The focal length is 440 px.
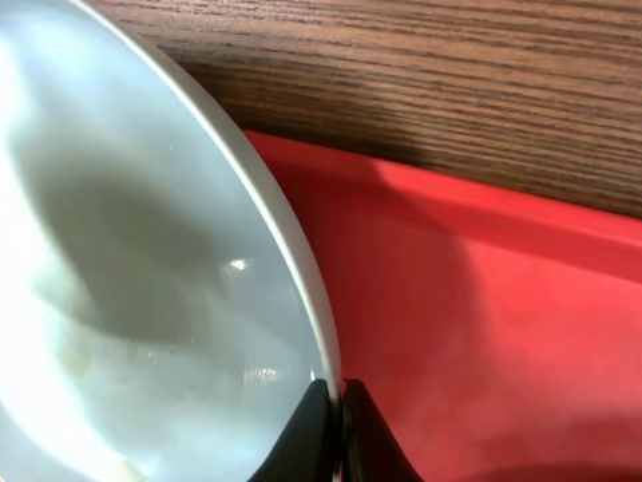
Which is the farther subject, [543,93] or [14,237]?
[14,237]

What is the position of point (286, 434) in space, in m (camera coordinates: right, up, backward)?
(-0.005, -0.030, -0.068)

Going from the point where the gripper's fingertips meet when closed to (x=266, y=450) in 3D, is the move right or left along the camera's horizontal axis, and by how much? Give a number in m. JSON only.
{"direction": "left", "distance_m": 0.019}

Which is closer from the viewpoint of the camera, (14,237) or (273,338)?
(273,338)

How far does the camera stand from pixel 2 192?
13.5 centimetres

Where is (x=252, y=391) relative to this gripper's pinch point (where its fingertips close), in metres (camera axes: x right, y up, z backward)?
(-0.022, -0.007, -0.025)

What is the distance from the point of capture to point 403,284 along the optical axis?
11.7cm

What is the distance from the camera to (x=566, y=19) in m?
0.092

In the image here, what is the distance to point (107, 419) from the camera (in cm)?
14.5

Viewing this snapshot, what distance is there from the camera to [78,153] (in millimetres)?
117

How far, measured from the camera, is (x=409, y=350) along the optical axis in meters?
0.120

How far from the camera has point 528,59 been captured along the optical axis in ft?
0.316

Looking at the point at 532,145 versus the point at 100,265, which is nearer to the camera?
the point at 532,145

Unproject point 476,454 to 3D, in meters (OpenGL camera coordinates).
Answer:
(0.044, -0.060, -0.121)

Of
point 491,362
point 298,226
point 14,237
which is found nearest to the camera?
point 298,226

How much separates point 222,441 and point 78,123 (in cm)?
9.7

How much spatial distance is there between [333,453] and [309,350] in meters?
0.031

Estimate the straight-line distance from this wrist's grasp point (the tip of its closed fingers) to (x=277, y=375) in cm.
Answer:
2.3

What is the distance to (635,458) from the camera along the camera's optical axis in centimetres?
10.6

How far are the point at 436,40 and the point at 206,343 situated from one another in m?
0.099

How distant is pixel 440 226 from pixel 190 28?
3.50 inches

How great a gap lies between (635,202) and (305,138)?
0.269 feet

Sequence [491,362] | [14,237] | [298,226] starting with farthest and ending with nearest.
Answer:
[14,237] → [491,362] → [298,226]

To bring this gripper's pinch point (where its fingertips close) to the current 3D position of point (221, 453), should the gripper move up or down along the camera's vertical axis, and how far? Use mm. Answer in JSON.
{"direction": "down", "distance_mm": 29}

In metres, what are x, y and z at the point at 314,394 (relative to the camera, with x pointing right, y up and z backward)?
(-0.001, -0.029, -0.083)

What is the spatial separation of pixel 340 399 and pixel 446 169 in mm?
61

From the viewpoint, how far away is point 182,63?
0.127 m
